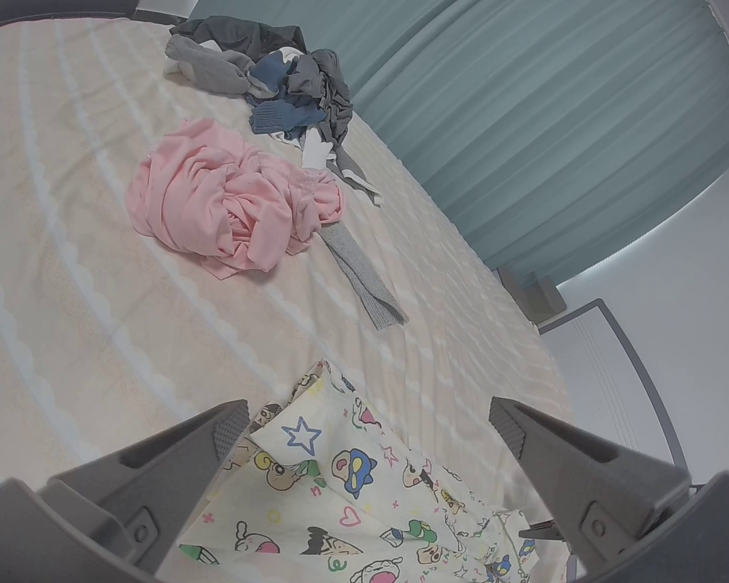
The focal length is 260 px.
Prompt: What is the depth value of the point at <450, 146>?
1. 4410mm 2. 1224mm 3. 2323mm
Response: 2. 1224mm

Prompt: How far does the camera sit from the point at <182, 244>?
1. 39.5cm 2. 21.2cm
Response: 2. 21.2cm

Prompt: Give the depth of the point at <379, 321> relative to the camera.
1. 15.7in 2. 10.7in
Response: 1. 15.7in

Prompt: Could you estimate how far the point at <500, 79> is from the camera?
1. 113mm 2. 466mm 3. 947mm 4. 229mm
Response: 3. 947mm

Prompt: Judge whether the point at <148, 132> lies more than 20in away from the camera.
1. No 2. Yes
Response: 1. No

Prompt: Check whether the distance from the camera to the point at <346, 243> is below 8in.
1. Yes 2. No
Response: 2. No

